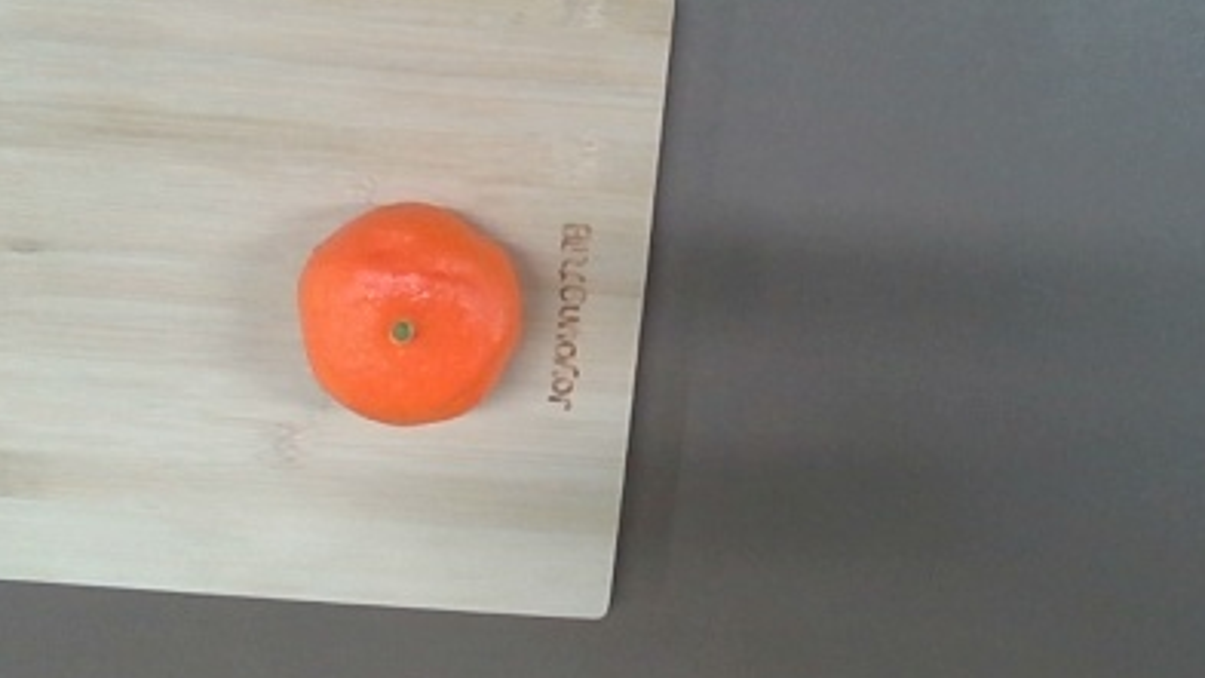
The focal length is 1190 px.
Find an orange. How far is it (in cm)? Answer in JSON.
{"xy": [409, 299], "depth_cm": 37.8}
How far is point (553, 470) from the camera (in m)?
0.454
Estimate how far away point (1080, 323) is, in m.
0.460
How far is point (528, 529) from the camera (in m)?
0.460
